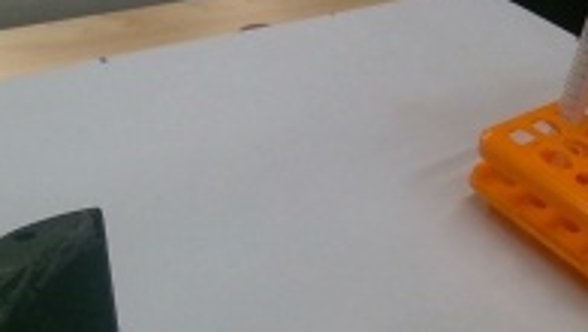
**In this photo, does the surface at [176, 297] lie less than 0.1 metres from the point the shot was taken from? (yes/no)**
no

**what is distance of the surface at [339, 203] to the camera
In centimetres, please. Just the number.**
35.6

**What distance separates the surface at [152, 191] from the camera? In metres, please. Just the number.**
0.347

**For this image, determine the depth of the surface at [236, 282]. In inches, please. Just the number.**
11.9

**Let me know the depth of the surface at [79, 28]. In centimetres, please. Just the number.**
52.8

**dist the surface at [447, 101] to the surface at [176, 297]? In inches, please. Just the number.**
10.1

